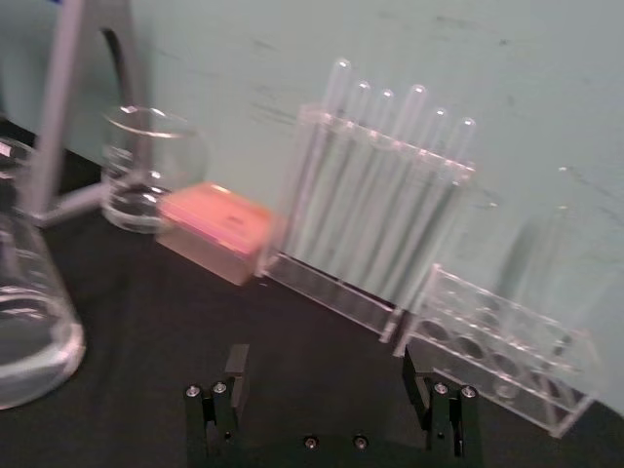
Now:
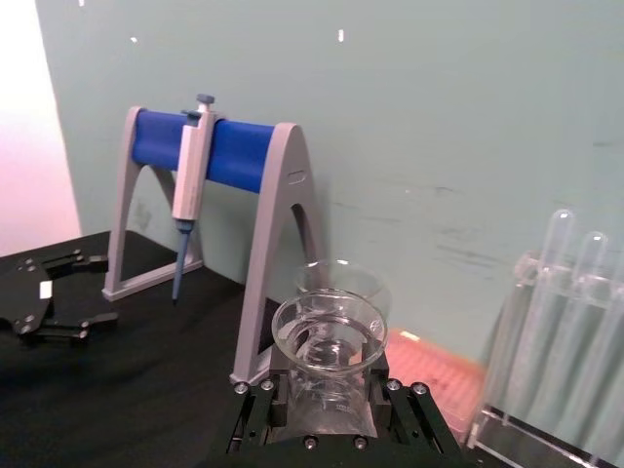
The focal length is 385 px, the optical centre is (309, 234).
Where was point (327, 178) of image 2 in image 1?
[151, 23]
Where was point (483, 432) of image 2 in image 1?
[272, 265]
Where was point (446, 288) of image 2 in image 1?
[256, 144]
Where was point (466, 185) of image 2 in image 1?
[279, 42]
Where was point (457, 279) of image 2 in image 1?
[266, 135]
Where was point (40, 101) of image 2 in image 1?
out of view
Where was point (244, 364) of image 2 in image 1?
[39, 197]
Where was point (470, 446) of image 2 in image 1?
[258, 275]
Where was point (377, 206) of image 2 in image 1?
[200, 58]
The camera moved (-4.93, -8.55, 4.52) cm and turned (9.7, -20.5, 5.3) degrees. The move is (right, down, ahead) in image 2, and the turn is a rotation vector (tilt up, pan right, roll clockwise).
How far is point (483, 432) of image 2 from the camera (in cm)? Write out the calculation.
Same point in image 1: (272, 265)
Lens distortion: small
With the camera's turn undone = (272, 265) rotated by (-9.7, 20.5, -5.3) degrees = (420, 332)
Disparity in y = 332 - 432 = -100 px
Pixels from centre = 332 - 234 = 98 px
Depth = (focal length * move down - pixels from centre * move ahead) / disparity = (385 * (-8.55) - 98 * 4.52) / (-100) = (-3291.75 - 442.96) / (-100) = -3734.71 / (-100) = 37.3 cm
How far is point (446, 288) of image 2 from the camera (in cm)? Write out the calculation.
Same point in image 1: (256, 144)
Lens distortion: small
With the camera's turn undone = (256, 144) rotated by (-9.7, 20.5, -5.3) degrees = (390, 209)
Disparity in y = 209 - 288 = -79 px
Pixels from centre = 209 - 234 = -25 px
Depth = (focal length * move down - pixels from centre * move ahead) / disparity = (385 * (-8.55) - (-25) * 4.52) / (-79) = (-3291.75 - (-113)) / (-79) = -3178.75 / (-79) = 40.2 cm
